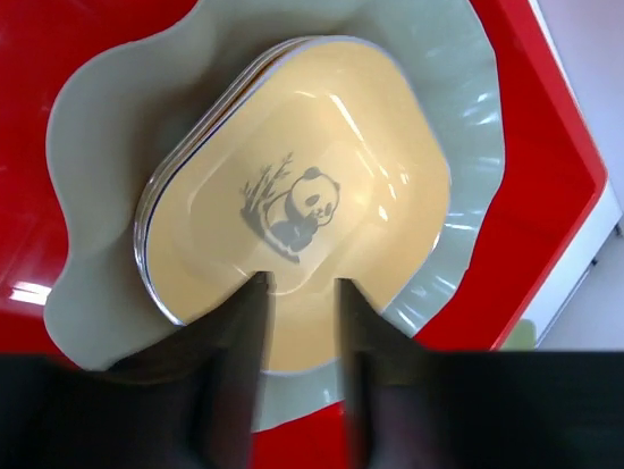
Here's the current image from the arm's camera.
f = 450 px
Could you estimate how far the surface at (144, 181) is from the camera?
6.2 inches
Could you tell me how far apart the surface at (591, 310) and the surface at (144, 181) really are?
26.8 inches
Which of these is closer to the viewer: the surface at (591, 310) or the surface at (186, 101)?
the surface at (186, 101)
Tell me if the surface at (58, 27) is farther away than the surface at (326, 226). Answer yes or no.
no
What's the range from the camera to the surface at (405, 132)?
8.7 inches
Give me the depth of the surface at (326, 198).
9.5 inches
